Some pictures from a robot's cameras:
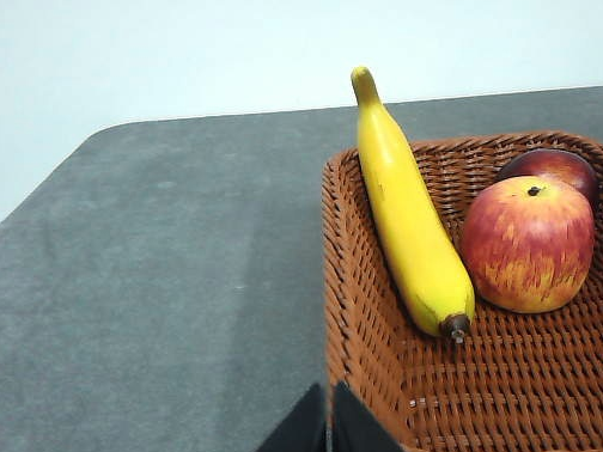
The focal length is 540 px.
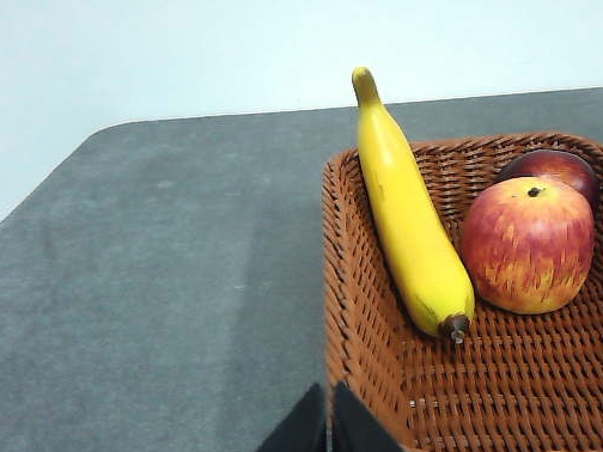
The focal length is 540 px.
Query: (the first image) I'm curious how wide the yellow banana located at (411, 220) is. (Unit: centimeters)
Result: 3.7 centimetres
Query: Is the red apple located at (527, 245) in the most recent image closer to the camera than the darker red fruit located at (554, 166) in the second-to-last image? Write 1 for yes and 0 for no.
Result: 1
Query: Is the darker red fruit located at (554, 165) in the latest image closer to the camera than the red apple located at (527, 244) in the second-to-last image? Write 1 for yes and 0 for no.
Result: 0
